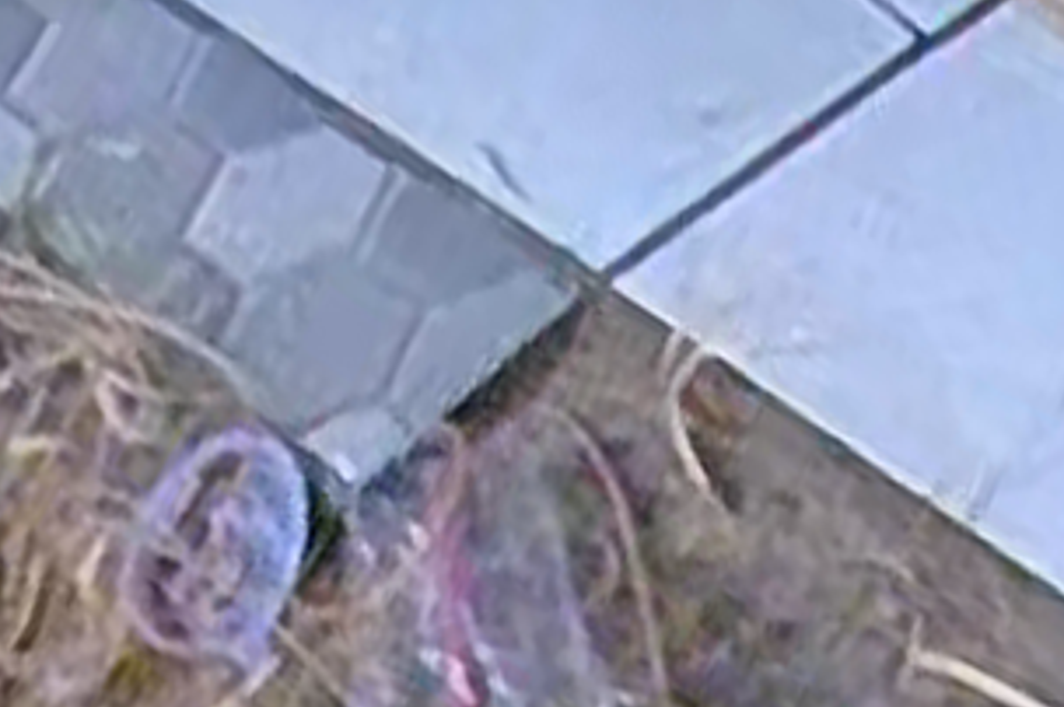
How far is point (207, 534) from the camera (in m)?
0.93
